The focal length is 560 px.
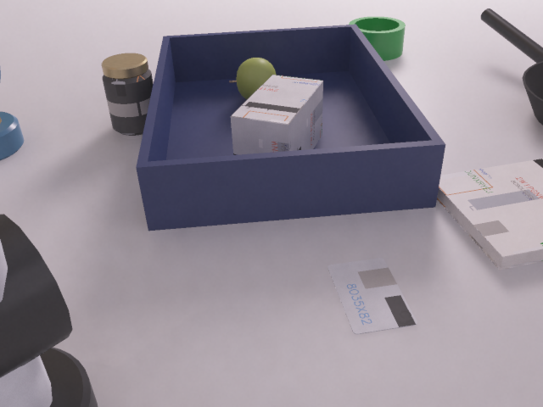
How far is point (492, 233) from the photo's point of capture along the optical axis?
52.3cm

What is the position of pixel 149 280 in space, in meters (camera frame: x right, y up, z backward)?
(-0.111, -0.070, -0.508)

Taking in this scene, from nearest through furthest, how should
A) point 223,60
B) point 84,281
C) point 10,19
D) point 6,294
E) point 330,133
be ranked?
1. point 6,294
2. point 84,281
3. point 330,133
4. point 223,60
5. point 10,19

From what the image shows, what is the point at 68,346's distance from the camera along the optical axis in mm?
446

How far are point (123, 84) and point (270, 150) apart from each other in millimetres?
224

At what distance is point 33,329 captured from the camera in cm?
30.2

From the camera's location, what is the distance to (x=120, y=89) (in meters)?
0.70

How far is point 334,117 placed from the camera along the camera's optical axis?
768 millimetres

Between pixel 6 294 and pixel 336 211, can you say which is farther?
pixel 336 211

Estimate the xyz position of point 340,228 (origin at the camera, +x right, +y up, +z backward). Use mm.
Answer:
(70, -25, -563)

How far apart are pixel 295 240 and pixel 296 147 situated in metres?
0.13

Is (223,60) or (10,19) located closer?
(223,60)

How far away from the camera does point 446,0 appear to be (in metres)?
1.25

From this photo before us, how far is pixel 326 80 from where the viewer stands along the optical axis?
87.6 cm

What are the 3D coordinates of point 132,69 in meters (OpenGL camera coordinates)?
(-0.173, 0.167, -0.697)

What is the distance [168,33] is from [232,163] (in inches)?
26.46

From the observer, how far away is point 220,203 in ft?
1.84

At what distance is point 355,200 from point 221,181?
0.14 meters

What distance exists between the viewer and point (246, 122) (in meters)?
0.60

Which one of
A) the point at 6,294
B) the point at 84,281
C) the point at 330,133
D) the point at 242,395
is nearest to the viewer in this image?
the point at 6,294

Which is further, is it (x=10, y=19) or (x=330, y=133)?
(x=10, y=19)

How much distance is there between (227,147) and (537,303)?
0.40 metres

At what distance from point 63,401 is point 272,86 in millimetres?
432
